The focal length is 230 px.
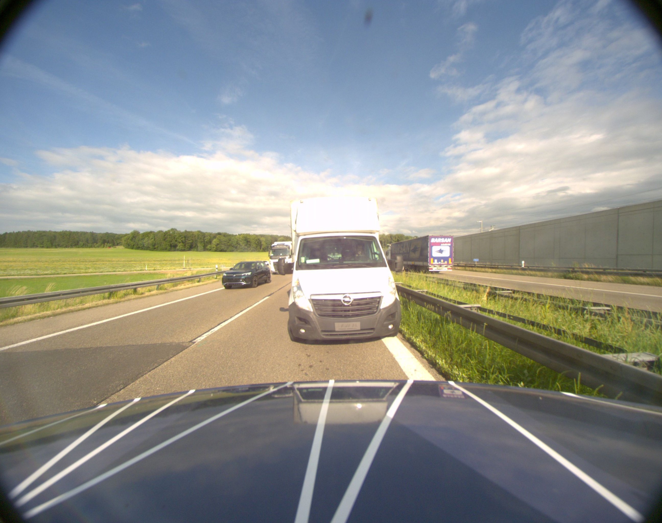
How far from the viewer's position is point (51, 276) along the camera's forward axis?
40.7 meters

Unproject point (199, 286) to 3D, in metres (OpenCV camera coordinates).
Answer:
(-9.37, 1.59, 16.38)

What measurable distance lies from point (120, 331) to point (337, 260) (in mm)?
6027

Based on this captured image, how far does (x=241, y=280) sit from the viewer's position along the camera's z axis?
523 inches

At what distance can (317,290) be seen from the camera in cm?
399

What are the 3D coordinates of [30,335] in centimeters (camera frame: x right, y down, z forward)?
(-774, 184, 596)

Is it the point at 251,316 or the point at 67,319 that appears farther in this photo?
the point at 67,319

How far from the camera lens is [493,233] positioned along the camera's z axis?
34.8 metres

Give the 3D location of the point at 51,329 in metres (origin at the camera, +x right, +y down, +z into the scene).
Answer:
(-7.88, 1.82, 6.53)

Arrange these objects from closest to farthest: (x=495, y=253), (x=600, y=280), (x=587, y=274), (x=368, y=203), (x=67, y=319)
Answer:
1. (x=368, y=203)
2. (x=67, y=319)
3. (x=600, y=280)
4. (x=587, y=274)
5. (x=495, y=253)

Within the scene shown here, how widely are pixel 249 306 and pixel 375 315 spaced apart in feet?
21.0

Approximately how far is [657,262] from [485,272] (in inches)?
460

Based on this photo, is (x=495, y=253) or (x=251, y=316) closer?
(x=251, y=316)

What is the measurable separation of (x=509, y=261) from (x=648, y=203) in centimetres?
1455

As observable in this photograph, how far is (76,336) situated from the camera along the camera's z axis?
18.9 feet

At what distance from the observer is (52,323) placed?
23.9ft

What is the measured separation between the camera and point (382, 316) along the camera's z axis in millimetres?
3715

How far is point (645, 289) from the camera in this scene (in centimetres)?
1230

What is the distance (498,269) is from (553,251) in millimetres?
6529

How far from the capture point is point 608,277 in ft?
50.8

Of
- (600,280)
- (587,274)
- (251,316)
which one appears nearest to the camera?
(251,316)

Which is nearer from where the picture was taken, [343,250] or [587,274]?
[343,250]

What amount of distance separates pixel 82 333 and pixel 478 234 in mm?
44895
